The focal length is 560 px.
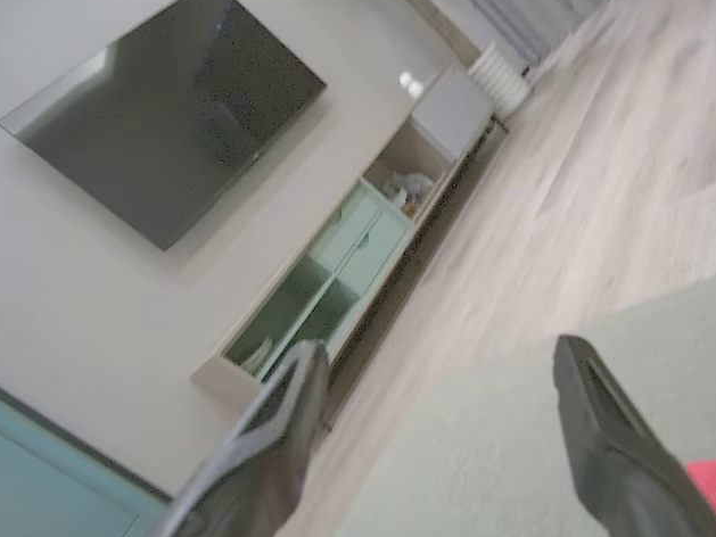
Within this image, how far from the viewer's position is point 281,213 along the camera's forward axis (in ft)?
8.34

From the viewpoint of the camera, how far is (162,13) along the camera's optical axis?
257.2cm

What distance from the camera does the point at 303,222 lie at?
2.57 metres

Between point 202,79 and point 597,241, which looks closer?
point 597,241

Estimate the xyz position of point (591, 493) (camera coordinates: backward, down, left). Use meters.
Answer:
(-0.078, 0.033, -0.035)

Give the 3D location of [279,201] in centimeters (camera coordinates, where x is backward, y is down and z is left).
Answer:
(-255.6, -28.8, 33.5)

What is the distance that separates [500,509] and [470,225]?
2075mm

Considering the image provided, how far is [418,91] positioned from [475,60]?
48.5 centimetres

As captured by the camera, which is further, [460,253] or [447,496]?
[460,253]

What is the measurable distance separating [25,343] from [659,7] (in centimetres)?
266.6

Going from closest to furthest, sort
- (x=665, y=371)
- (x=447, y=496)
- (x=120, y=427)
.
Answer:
(x=665, y=371) → (x=447, y=496) → (x=120, y=427)

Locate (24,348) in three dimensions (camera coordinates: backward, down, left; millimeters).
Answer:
(-1965, 268, 1086)

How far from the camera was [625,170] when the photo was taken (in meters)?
1.44

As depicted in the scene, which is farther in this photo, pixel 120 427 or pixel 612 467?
pixel 120 427

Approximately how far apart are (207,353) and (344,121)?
1352 mm

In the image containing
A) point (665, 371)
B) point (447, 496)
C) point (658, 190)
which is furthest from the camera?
point (658, 190)

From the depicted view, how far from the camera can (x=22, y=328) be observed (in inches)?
78.11

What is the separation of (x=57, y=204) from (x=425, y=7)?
2148 mm

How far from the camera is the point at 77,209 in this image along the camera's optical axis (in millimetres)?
2193

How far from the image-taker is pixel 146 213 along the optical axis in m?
2.22

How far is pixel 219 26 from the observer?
105.28 inches

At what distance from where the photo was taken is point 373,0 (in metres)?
3.27

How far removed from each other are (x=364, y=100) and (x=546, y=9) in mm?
1411
